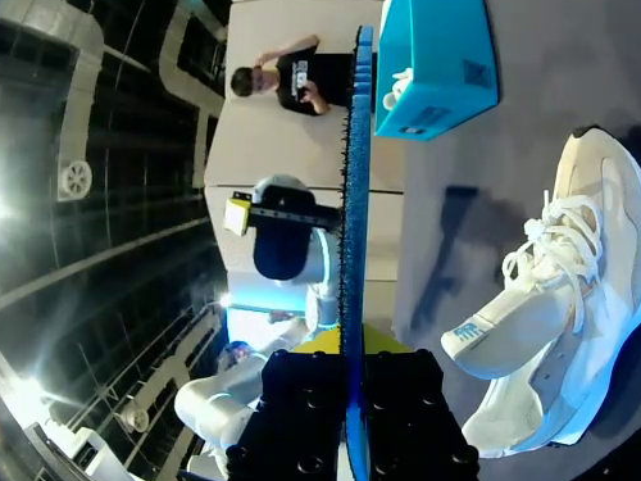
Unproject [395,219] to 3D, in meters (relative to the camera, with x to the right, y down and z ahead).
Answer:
(0.485, -0.132, 1.699)

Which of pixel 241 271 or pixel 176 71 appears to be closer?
pixel 241 271

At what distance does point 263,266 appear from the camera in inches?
12.46

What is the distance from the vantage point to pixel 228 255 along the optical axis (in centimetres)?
206.8

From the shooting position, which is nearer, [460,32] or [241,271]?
[460,32]

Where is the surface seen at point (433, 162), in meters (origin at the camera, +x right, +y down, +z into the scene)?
(0.276, -0.192, 0.599)

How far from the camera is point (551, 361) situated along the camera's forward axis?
10.1 cm

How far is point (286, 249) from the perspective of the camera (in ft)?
1.04

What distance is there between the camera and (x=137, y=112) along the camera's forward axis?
352.1cm

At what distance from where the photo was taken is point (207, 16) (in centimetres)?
389.2

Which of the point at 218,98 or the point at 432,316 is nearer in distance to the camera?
the point at 432,316

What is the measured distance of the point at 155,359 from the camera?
4.39m

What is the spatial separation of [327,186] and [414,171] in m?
0.93

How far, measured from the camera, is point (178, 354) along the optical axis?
4.93m

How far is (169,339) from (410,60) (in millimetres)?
6033

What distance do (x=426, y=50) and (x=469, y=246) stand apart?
330mm

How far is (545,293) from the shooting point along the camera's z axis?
4.63 inches

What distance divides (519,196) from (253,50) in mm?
1968

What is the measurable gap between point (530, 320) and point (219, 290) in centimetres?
690.8

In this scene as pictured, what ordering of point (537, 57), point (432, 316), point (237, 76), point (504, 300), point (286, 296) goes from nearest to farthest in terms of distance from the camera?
point (504, 300), point (537, 57), point (432, 316), point (237, 76), point (286, 296)

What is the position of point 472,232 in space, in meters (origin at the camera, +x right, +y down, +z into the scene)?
(0.257, -0.011, 0.407)

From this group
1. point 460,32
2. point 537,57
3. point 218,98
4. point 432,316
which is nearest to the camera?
point 537,57

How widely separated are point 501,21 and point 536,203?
0.956 feet
